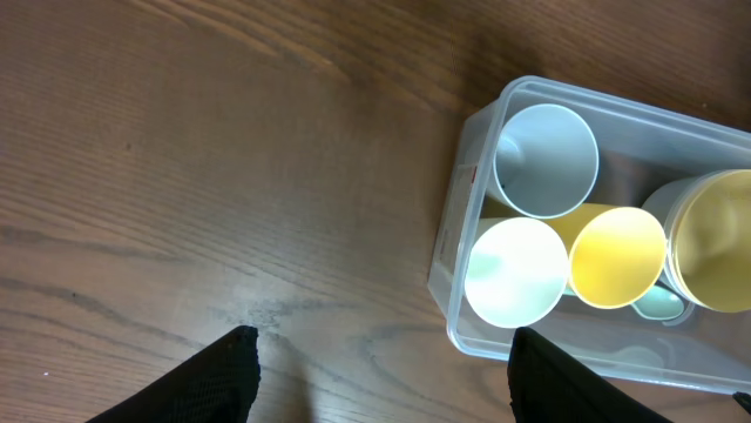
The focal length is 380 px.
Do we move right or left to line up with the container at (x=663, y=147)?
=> right
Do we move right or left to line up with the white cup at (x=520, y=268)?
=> right
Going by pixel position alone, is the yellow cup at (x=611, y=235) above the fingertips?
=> Yes.
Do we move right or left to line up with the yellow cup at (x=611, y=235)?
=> right
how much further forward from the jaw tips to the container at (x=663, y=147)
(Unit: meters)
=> 0.234
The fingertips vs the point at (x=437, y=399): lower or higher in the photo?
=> Higher.
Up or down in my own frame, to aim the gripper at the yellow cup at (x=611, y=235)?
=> down
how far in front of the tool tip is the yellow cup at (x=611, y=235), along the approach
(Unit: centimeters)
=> 17.5
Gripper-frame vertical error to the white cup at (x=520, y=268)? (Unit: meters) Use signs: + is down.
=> 0.080
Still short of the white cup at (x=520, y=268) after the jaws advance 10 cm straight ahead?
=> Yes.
